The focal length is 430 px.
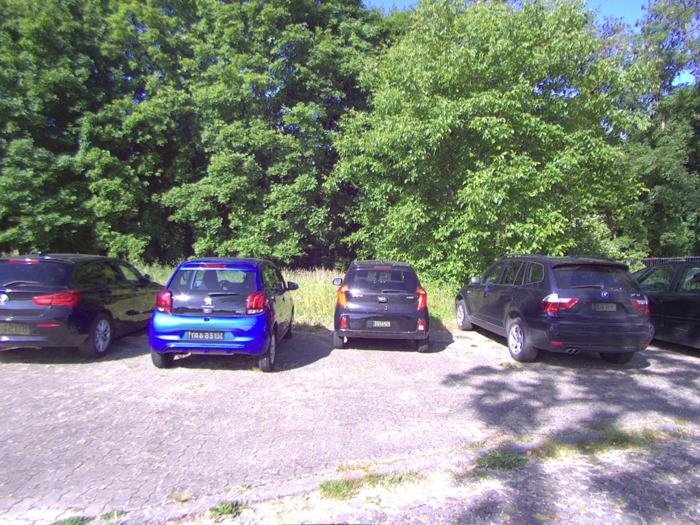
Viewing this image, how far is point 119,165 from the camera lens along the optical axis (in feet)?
59.9

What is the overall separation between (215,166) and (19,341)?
13.2 m

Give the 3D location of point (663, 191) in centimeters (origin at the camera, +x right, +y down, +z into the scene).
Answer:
(1741, -376, 2463)

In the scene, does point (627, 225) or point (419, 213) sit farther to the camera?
point (627, 225)

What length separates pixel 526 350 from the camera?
6.71m

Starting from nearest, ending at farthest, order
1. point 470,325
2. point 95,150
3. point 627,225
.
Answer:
1. point 470,325
2. point 95,150
3. point 627,225

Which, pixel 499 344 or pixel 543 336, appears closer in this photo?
pixel 543 336

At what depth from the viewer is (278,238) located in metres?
18.6

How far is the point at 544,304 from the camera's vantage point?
6.38 m

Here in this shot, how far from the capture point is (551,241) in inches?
550

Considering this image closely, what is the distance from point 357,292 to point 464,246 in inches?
327

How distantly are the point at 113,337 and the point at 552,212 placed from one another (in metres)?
12.7

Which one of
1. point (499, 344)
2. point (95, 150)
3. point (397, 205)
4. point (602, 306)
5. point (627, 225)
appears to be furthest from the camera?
point (627, 225)

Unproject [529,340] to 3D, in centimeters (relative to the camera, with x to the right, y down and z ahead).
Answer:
(272, 114, 666)

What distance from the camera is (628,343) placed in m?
6.28

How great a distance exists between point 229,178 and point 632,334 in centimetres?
1498

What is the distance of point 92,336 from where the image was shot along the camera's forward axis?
5.89 meters

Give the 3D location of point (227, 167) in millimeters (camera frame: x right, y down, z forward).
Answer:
(-5322, -3938, 18500)

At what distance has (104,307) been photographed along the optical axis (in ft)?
21.0

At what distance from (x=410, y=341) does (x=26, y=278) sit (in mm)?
5859

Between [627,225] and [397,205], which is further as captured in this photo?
[627,225]

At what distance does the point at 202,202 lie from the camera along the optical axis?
18386 mm

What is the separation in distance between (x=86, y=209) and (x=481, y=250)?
748 inches
